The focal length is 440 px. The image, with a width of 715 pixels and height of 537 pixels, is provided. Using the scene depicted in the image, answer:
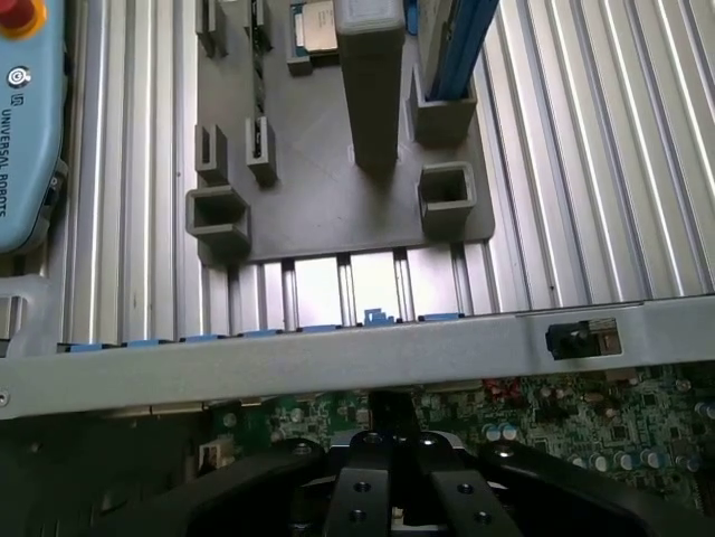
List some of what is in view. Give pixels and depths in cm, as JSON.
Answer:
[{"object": "grey fixture plate", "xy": [325, 214], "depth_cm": 30.9}, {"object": "case wall", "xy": [336, 356], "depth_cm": 12.2}, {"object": "motherboard", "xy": [581, 408], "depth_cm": 25.5}]

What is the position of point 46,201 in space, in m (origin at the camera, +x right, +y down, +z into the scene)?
(-0.217, -0.050, 0.304)

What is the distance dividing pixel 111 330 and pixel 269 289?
114mm

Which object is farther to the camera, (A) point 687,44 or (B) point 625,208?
(A) point 687,44

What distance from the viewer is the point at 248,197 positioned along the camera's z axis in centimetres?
31.4

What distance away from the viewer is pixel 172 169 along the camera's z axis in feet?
1.084

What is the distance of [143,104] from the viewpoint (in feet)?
1.131

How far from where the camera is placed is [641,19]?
33.6 cm

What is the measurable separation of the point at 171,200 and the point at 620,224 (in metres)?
0.321

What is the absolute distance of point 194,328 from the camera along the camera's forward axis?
0.299m

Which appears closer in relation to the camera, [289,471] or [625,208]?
[289,471]

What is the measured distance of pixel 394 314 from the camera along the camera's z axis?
29.7 centimetres

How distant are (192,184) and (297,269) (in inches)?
4.14

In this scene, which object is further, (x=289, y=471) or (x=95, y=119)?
(x=95, y=119)

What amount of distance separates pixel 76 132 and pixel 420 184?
0.895ft

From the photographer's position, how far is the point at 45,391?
125 millimetres

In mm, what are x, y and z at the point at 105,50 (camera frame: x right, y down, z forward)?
(-208, -184, 360)

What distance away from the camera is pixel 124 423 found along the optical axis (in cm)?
19.0
